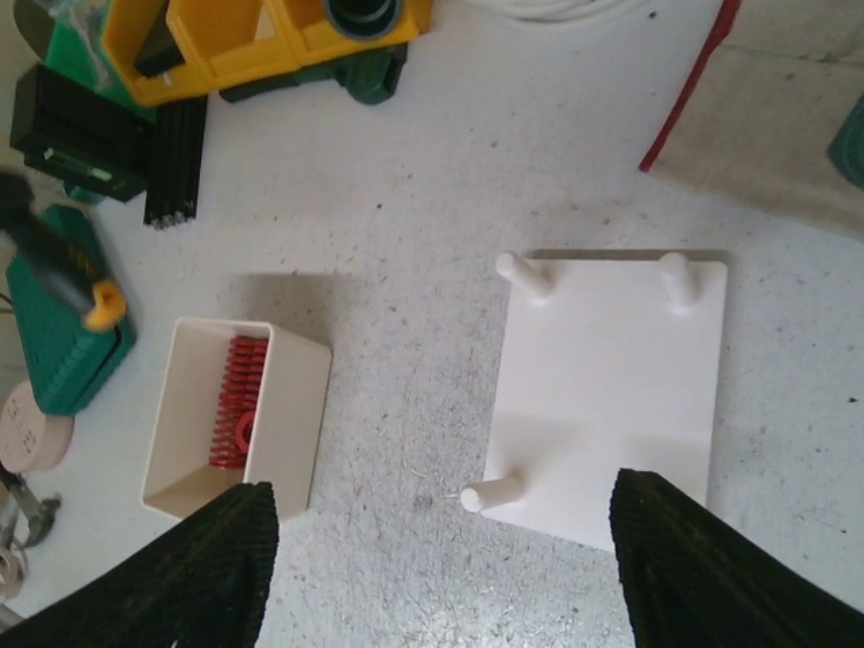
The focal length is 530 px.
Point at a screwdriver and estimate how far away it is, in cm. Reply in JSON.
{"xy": [61, 266], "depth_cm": 29.7}
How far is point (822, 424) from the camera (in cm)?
25.3
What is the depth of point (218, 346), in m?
0.429
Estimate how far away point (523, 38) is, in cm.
38.0
